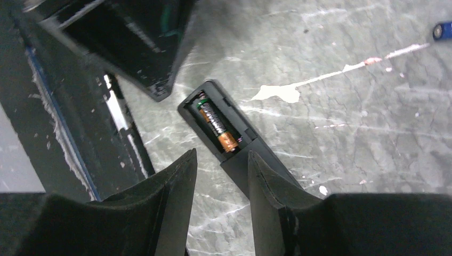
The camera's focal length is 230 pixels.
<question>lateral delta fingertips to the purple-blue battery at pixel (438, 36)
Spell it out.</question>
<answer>Thirteen centimetres to the right</answer>
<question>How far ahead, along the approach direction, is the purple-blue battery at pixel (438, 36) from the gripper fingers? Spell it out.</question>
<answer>Five centimetres</answer>
